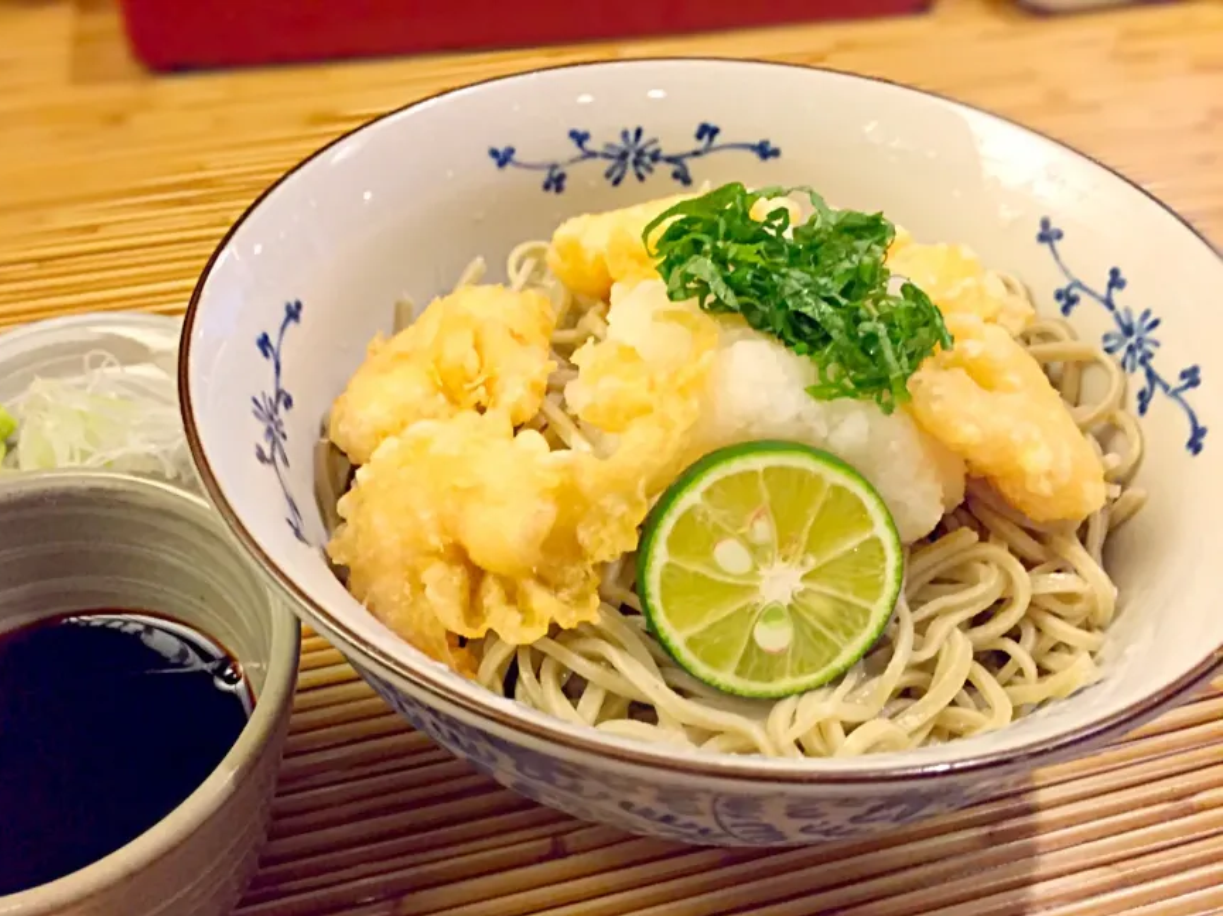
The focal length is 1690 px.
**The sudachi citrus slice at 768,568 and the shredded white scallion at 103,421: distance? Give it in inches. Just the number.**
5.9

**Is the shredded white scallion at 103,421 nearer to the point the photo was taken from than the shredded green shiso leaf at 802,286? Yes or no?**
no

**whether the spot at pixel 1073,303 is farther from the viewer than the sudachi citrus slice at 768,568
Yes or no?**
yes

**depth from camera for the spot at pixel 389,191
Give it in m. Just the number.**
0.296

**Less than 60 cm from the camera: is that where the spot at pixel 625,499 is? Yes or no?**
yes

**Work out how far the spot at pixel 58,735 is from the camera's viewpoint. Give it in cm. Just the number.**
25.6

